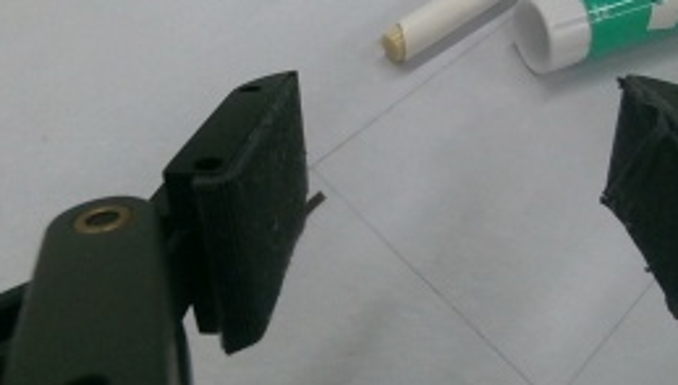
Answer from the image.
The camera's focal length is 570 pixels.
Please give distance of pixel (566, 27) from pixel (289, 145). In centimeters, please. 10 centimeters
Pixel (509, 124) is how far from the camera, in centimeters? 17 centimeters
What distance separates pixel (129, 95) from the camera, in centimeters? 19 centimeters
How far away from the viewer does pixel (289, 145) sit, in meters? 0.11 meters
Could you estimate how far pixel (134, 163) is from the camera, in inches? 7 inches
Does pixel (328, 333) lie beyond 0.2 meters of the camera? no
